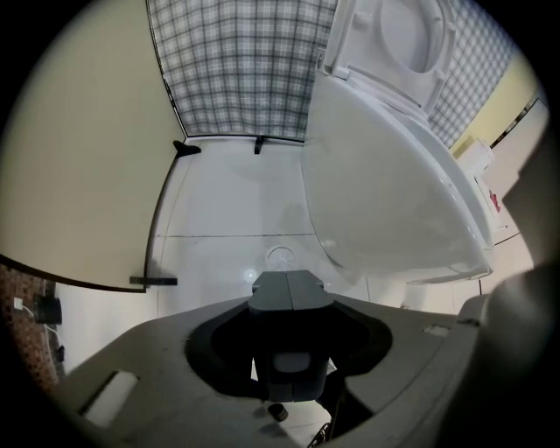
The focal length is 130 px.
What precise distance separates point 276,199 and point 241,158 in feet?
1.03

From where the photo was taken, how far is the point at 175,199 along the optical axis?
49.0 centimetres

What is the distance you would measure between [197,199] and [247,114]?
0.48 m

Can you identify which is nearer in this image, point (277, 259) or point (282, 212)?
point (277, 259)

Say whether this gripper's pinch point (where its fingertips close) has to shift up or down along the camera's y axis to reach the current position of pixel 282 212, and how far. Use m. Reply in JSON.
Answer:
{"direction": "up", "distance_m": 0.108}

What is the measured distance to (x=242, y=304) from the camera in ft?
0.26

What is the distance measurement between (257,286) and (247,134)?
0.81 metres

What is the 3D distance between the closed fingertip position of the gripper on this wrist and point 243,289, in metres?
0.34

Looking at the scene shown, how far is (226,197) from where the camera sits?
0.52m

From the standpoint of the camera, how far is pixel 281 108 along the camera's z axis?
50.7cm

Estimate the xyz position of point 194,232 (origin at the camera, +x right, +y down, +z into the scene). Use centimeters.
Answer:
(-33.4, 2.3, 44.2)

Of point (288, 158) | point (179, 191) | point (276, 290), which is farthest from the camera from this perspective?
point (288, 158)

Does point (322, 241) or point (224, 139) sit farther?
point (224, 139)

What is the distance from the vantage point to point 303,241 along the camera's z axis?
18.55 inches

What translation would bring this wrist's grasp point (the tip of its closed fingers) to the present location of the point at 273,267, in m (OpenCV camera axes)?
(-0.041, 0.082, 0.313)

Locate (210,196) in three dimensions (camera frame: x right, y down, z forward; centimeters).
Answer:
(-30.9, -12.7, 51.1)

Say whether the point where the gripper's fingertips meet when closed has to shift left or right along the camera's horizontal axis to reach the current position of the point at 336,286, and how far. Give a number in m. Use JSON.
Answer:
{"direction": "right", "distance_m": 0.174}

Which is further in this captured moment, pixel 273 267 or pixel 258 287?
pixel 273 267

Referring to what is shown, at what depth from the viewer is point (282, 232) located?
1.565ft

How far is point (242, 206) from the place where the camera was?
50.6 cm

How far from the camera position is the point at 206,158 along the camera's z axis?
0.60 m

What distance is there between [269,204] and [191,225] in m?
0.32

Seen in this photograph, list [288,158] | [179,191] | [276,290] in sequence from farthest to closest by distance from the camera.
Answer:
[288,158], [179,191], [276,290]

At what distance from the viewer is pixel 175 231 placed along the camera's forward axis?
43.4 centimetres

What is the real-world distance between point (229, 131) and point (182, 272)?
738mm

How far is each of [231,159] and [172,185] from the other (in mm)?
321

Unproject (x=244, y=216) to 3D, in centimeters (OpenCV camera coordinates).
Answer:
(-14.7, -3.7, 48.8)
